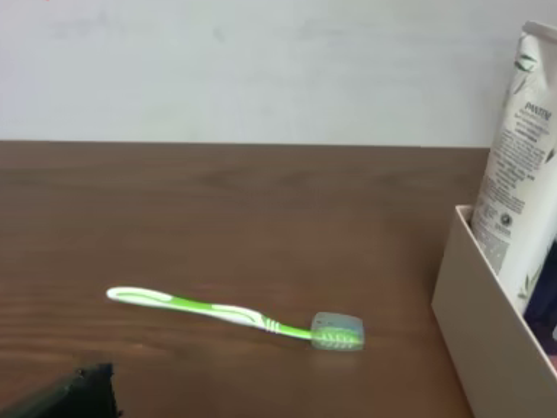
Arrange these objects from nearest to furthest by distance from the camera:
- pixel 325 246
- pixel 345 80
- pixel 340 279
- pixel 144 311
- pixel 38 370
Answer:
pixel 38 370 < pixel 144 311 < pixel 340 279 < pixel 325 246 < pixel 345 80

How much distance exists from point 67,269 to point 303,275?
0.622ft

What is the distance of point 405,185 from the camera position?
21.04 inches

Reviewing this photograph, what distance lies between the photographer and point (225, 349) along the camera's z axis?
322 millimetres

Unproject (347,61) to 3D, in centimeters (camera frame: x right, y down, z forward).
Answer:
(8.4, -17.8, 56.6)

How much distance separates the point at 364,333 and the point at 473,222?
0.111 metres

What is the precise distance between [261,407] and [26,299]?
198 millimetres

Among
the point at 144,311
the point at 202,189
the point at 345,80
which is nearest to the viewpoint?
the point at 144,311

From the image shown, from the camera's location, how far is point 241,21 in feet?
1.774

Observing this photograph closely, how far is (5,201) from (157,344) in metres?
0.260

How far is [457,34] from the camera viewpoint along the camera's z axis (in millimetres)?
550

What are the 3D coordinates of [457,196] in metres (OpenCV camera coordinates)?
(0.202, -0.014, 0.513)

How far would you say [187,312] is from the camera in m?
0.352

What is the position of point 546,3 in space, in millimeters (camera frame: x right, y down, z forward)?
(320, -246, 532)

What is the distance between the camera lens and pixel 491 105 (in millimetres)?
599

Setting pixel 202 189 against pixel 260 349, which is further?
pixel 202 189

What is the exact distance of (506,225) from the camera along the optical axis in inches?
10.21

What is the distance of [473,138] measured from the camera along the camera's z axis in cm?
62.5

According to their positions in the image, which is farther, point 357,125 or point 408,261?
point 357,125

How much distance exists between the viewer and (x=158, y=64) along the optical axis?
0.565 m

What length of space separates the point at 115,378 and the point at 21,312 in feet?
0.327

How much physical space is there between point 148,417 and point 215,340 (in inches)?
2.63

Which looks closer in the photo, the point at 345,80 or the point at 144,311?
the point at 144,311
